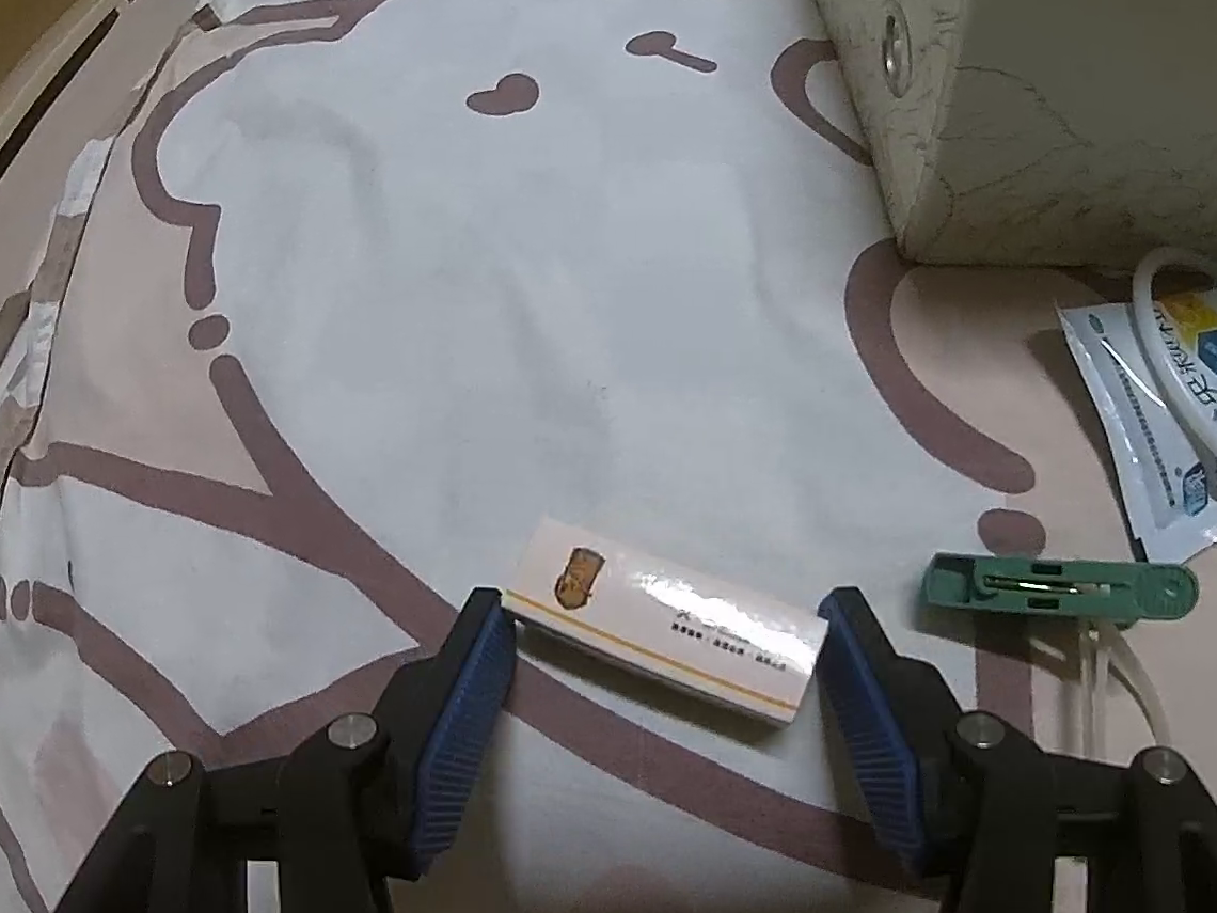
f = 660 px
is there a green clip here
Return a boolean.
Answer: True
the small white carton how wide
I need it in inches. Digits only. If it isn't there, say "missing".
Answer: 0.8
